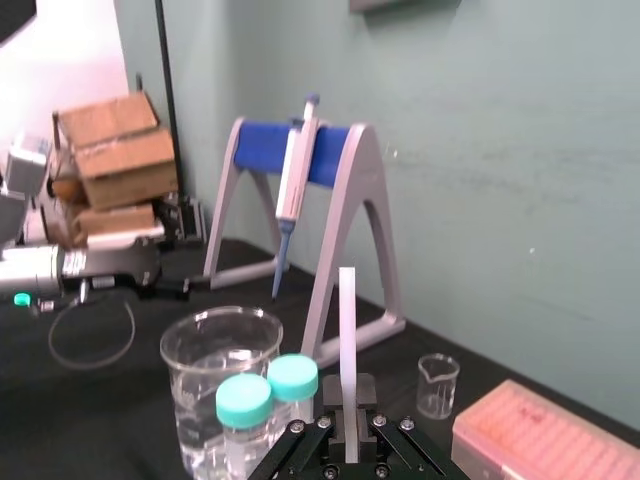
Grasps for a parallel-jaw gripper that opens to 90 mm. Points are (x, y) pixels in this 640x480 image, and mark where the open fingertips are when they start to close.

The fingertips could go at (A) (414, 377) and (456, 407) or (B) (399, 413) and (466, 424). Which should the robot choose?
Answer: A

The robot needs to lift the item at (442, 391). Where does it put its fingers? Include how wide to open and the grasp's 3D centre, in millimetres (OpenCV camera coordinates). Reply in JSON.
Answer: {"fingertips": [[405, 384], [467, 398]], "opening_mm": 60, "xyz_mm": [112, 146, 395]}

